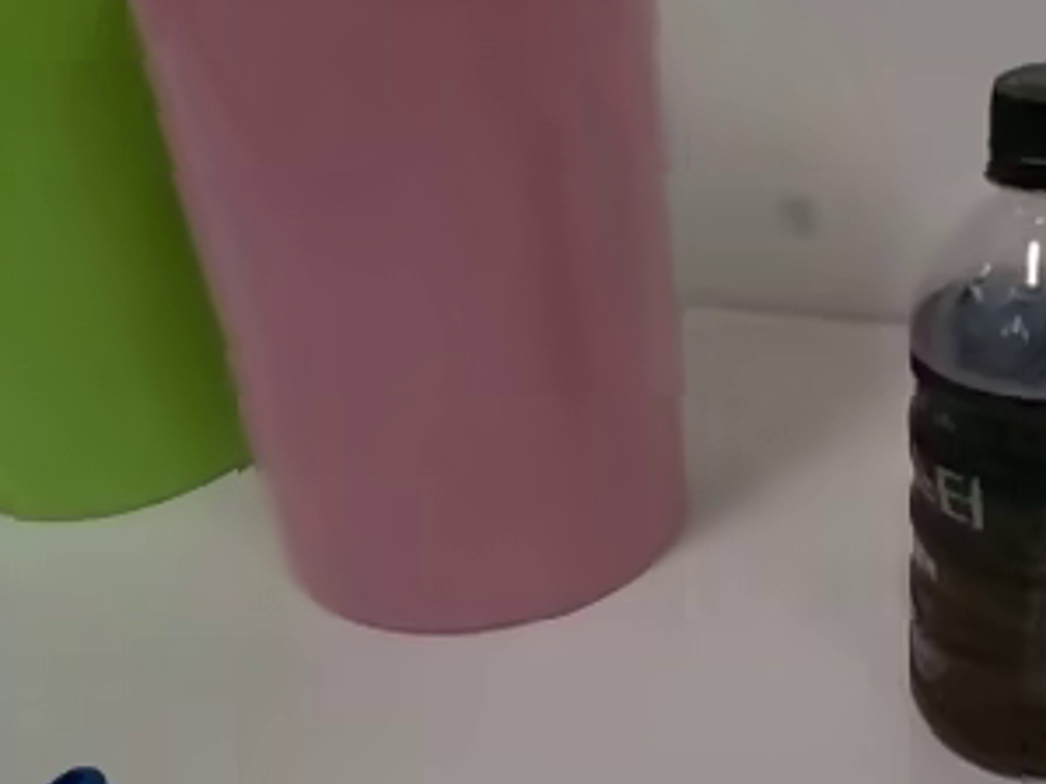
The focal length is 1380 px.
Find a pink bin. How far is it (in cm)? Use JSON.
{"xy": [421, 180], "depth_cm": 37.8}
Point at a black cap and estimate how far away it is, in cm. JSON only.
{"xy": [1040, 127], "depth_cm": 29.9}
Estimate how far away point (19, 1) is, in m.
0.44
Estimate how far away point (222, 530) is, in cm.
52.4
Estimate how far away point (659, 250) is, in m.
0.45
